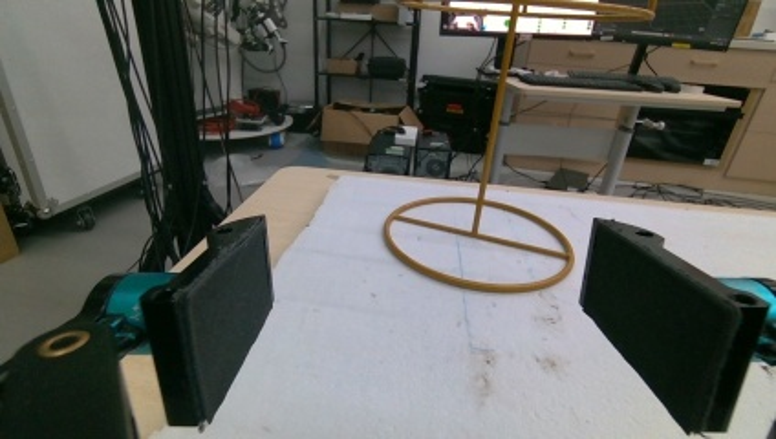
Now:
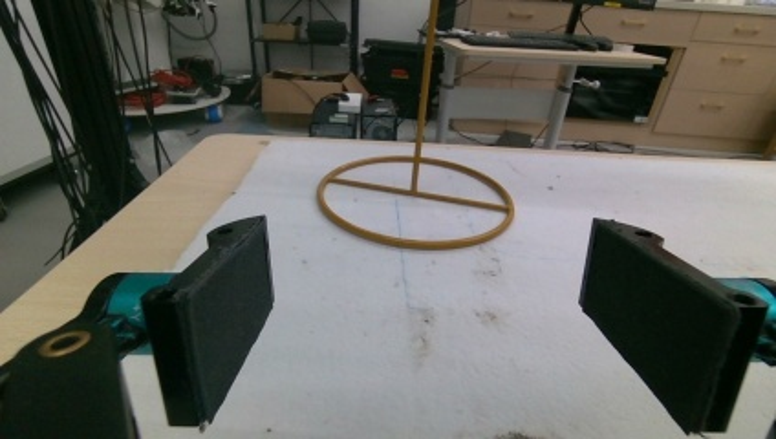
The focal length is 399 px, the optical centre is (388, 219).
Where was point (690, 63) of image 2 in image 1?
[769, 105]
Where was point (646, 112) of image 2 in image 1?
[718, 155]
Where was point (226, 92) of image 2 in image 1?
[289, 120]
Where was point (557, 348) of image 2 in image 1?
[618, 402]
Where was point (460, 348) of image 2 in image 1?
[520, 391]
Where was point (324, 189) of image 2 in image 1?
[390, 226]
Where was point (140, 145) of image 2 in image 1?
[209, 166]
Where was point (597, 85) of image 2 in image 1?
[662, 125]
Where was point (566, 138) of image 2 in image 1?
[626, 178]
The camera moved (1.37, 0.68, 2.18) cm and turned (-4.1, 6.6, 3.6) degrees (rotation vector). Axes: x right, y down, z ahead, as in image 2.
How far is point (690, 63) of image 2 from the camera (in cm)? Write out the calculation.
In image 1: (769, 105)
Lens distortion: small
Corrected for the turn = (769, 105) rotated by (4.1, -6.6, -3.6) degrees = (689, 65)
Disparity in y = 65 - 63 = 2 px, too small to triangulate
Depth ≈ 239.1 cm
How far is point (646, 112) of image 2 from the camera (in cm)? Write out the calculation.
In image 1: (718, 155)
Lens distortion: small
Corrected for the turn = (718, 155) rotated by (4.1, -6.6, -3.6) degrees = (646, 114)
Disparity in y = 114 - 112 = 2 px, too small to triangulate
Depth ≈ 257.7 cm
